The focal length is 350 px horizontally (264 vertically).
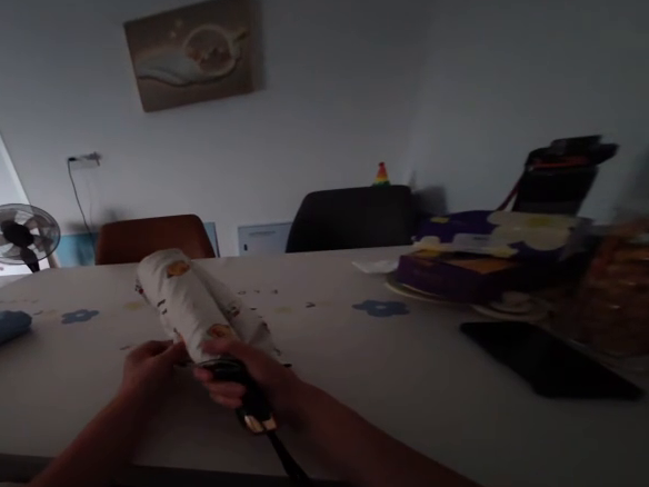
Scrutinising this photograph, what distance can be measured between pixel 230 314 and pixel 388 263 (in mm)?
543

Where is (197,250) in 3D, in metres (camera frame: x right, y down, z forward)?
(-0.409, 0.012, 1.163)

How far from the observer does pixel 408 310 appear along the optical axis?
62.8 cm

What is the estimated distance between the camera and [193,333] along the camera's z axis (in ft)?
1.01

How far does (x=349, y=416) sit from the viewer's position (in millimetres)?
286

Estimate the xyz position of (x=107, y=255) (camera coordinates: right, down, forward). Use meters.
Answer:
(-0.718, 0.020, 1.066)

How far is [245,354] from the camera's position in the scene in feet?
0.98

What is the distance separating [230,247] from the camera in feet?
6.42

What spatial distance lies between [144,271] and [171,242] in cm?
81.8

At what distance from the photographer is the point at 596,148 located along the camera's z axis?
800mm

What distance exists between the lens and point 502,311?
62.6 cm

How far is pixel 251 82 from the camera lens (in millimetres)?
1754

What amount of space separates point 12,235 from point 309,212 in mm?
1491

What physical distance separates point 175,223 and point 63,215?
44.97 inches

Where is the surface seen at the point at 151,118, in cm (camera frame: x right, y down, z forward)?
(-81.3, -82.1, 171.8)

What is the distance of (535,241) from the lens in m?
0.64
